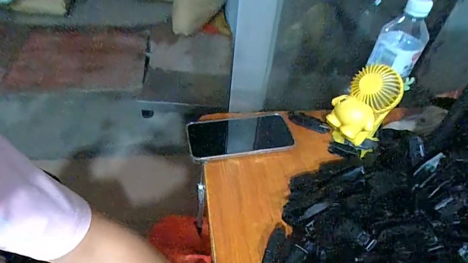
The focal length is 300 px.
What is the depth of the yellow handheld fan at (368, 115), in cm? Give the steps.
Edge pixels: (385, 64), (338, 151)
Actual size ≈ 14.4 cm
Size in pixels = √((385 - 338)² + (151 - 64)²) = 99 px
Distance from the camera = focal length × actual size / size in pixels = 300 × 14.4 / 99 = 43.6 cm
